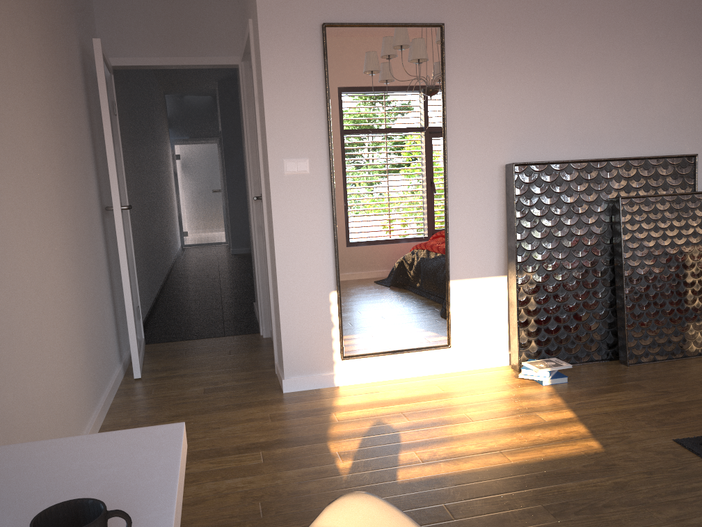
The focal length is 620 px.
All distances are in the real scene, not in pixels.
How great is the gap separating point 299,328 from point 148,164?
4555mm

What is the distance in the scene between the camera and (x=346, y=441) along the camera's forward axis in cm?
283

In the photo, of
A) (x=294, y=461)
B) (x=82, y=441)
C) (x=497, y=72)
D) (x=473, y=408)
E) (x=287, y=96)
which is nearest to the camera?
(x=82, y=441)

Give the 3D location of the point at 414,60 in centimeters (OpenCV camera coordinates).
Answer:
(35, -112, 347)

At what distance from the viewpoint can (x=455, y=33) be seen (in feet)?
11.5

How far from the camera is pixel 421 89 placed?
138 inches

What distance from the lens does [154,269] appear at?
22.4 feet

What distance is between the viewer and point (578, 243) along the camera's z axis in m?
3.73

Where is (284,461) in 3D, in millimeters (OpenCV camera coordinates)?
(-293, 866, 2658)

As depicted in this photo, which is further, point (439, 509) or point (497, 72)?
point (497, 72)

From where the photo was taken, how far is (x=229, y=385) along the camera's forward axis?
3726mm

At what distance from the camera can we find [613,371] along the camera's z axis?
362cm

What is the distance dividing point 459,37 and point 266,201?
1444 mm

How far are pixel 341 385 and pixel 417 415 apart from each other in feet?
2.13

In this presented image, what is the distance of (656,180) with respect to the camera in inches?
150

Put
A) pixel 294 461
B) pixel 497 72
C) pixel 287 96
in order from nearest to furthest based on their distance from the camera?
pixel 294 461, pixel 287 96, pixel 497 72

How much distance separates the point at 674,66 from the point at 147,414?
373 cm

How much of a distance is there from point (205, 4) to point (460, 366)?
315 centimetres

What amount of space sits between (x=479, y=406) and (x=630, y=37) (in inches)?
94.0

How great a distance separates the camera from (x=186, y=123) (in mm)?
12148

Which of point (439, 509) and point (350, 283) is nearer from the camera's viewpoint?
point (439, 509)

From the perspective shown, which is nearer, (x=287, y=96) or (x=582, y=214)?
(x=287, y=96)

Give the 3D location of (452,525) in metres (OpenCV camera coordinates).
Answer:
(0.35, 0.91, 2.10)
